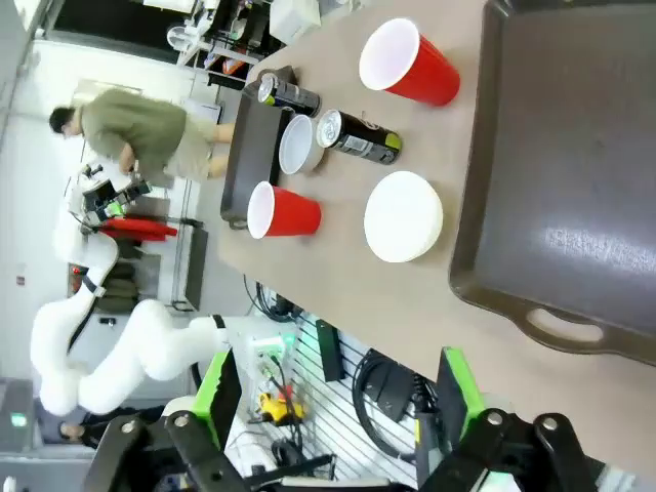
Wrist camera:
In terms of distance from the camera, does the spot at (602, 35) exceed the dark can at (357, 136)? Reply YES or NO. NO
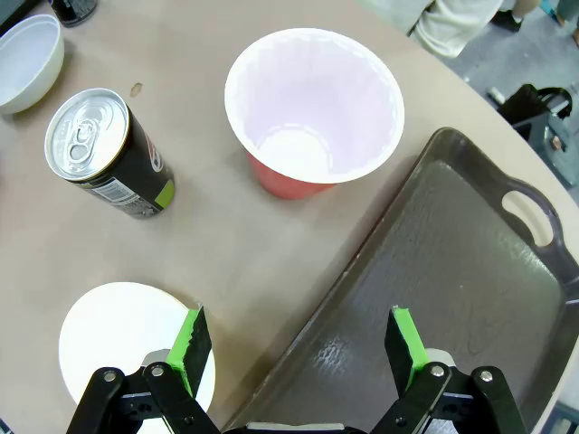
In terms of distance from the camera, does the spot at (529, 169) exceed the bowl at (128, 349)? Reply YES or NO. YES
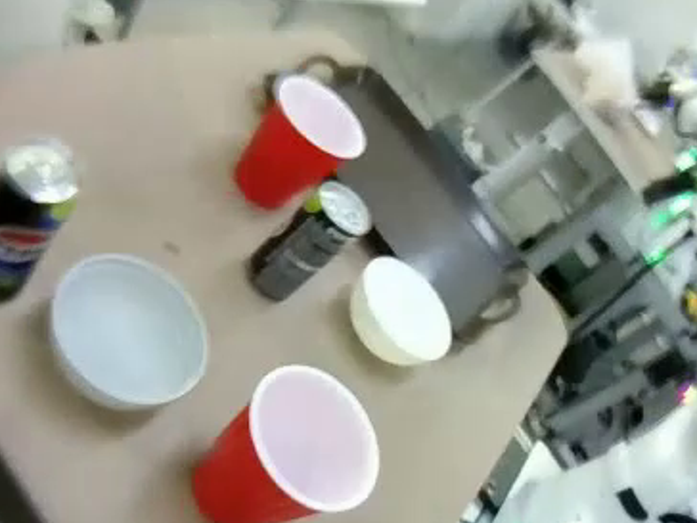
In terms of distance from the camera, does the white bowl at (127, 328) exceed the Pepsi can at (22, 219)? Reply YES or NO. YES
